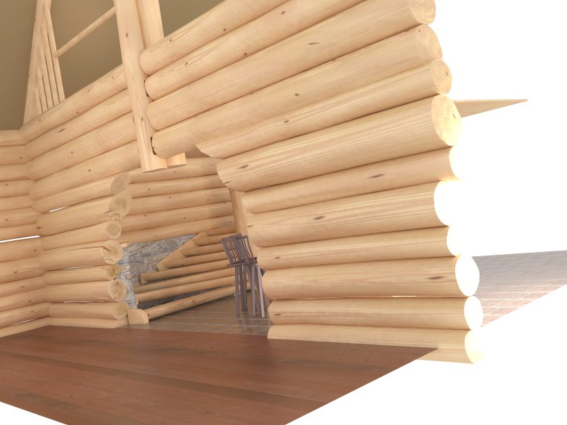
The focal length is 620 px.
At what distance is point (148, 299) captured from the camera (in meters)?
12.2

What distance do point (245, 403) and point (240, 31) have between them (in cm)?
473

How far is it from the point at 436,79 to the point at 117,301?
7690 millimetres

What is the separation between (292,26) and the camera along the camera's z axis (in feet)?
23.9

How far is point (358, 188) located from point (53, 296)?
350 inches

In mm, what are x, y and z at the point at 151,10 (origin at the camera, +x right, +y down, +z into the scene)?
(-2145, -3288, 9990)

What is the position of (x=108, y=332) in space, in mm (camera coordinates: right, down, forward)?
(-3137, 2143, 11019)

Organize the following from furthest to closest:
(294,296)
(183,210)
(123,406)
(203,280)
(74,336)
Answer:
(183,210) > (203,280) > (74,336) > (294,296) > (123,406)

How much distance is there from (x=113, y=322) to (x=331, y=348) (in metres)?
5.92

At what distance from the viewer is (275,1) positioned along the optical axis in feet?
24.5

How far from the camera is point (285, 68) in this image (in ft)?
24.2

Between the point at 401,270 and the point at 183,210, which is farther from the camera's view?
the point at 183,210

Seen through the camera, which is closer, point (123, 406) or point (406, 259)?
point (123, 406)

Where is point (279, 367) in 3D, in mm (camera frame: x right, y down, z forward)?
(-40, 1619, 6472)

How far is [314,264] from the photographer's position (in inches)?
295

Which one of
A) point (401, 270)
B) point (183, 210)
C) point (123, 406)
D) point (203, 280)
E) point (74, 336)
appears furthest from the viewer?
point (183, 210)

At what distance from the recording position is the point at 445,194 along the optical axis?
6.15 meters

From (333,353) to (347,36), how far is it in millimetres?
3408

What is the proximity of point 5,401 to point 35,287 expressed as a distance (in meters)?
6.92

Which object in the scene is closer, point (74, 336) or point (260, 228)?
point (260, 228)

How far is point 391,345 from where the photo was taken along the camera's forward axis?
258 inches

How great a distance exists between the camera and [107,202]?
11235 mm

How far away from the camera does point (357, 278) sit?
685 cm
